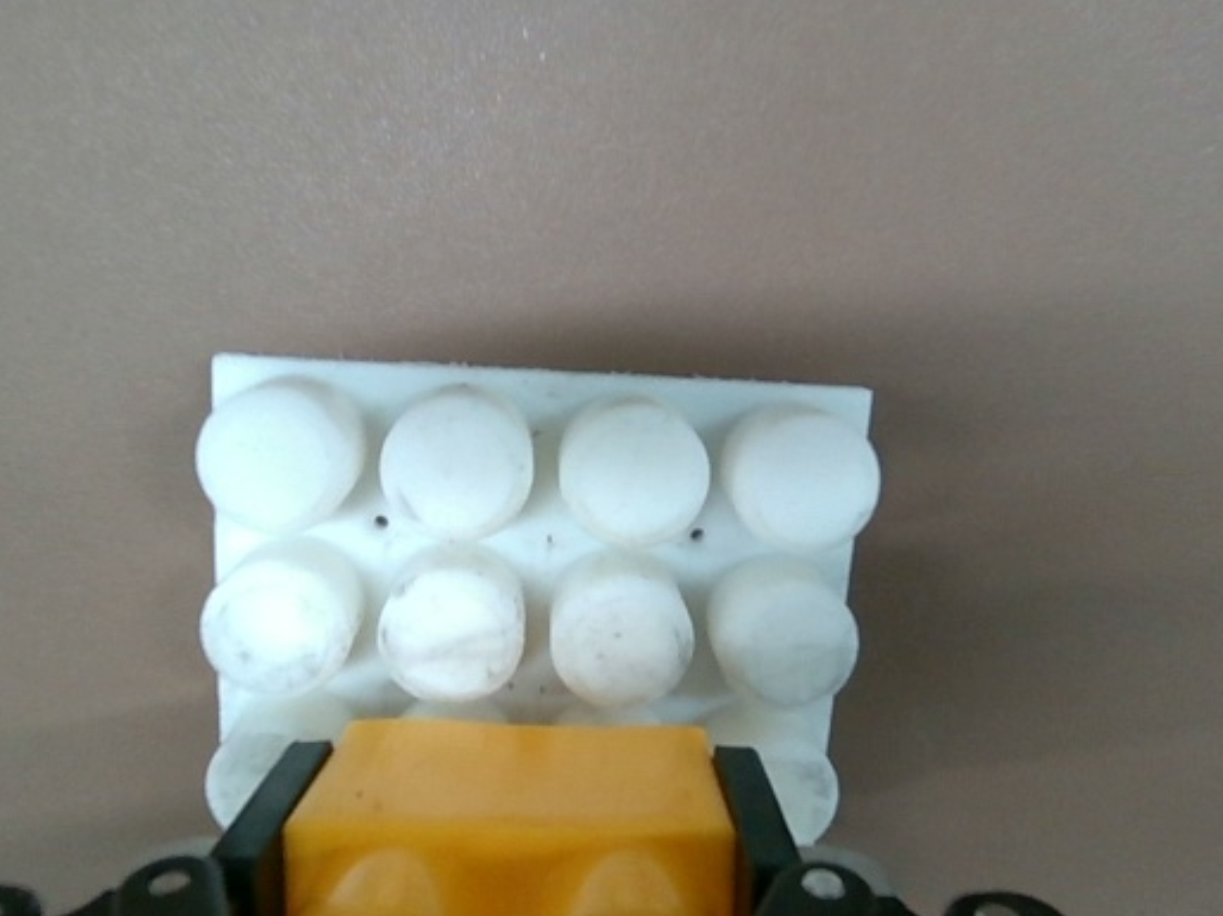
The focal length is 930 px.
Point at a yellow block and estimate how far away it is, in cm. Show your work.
Location: (474, 862)
Endpoints: (286, 860), (731, 860)
Size in the image = 731 − 286 = 445 px
Actual size ≈ 6.0 cm
Distance from the camera = focal length × actual size ÷ size in the image = 930 × 6.0 ÷ 445 = 12.5 cm
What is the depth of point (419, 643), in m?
0.173
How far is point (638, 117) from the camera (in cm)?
17.5
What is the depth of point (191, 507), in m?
0.186
